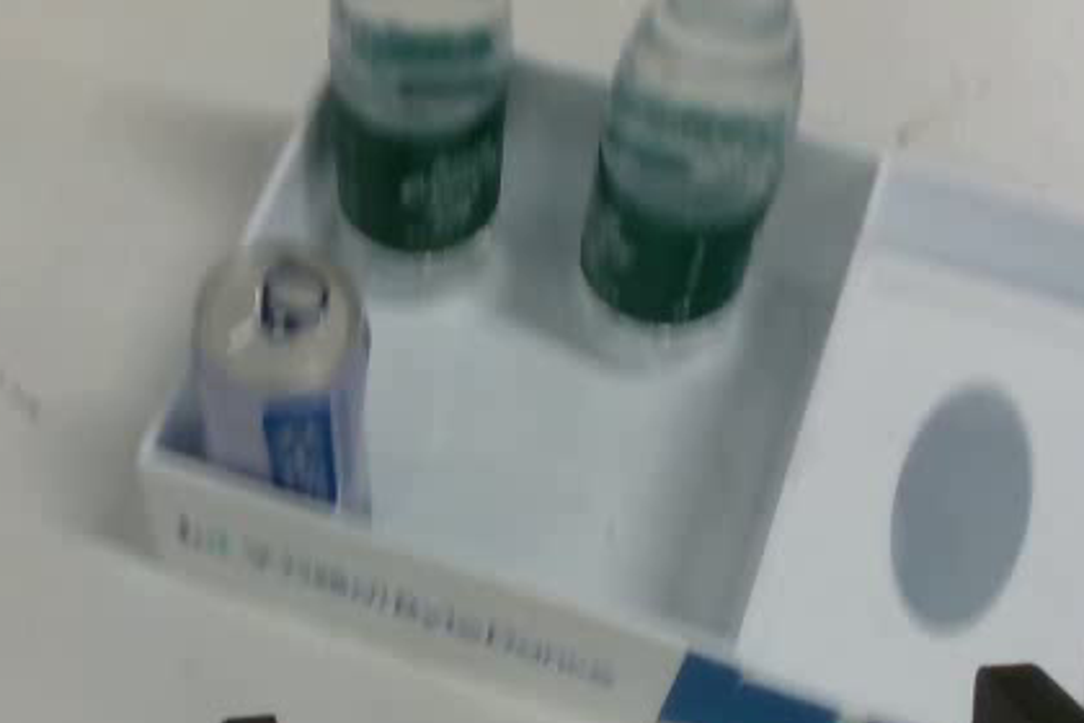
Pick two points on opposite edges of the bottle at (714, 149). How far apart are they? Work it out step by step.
True span ~ 5.7 cm
Edges: (604, 128), (784, 163)
Apparent span = sqrt((784 - 604)**2 + (163 - 128)**2) = 183 px
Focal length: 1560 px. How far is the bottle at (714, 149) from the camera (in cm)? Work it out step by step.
Distance = focal length * true span / apparent span = 1560 * 5.7 / 183 = 48.6 cm
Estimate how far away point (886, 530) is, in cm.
53.2
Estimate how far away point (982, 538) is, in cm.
53.1
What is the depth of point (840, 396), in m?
0.554
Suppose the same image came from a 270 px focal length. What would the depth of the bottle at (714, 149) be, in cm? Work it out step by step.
Distance = focal length * true span / apparent span = 270 * 5.7 / 183 = 8.4 cm
